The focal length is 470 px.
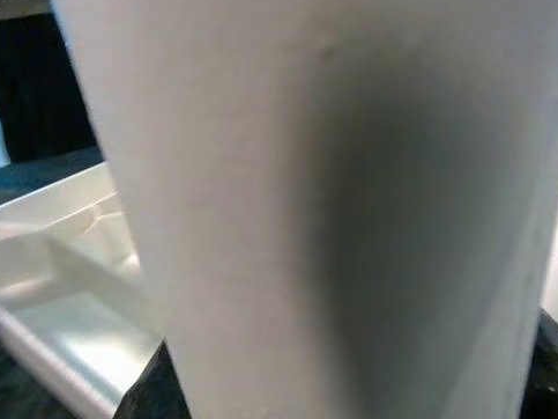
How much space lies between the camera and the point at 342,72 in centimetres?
4.1

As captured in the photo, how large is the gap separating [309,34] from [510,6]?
0.018 meters

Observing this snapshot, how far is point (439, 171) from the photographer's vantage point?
0.045 m

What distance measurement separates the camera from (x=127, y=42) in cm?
4.6

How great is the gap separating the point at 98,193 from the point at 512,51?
320 millimetres

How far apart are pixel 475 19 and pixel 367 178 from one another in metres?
0.017

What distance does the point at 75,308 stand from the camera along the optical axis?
0.252 m

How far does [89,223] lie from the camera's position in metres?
0.304

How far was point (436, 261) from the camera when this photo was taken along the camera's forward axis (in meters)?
0.048

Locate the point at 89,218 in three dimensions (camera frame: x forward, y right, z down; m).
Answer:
(0.305, -0.123, 0.006)

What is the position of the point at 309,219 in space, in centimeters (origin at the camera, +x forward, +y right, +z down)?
(4.6, 0.3, 0.1)

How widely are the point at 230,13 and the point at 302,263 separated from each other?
2.4 centimetres

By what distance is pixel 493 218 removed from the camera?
49mm

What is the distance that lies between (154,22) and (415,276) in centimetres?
3.6

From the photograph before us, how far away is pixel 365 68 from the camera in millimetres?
41

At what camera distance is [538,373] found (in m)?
0.058

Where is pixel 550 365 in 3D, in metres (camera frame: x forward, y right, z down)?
(0.059, 0.035, 0.020)

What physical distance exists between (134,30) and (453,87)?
0.099 feet
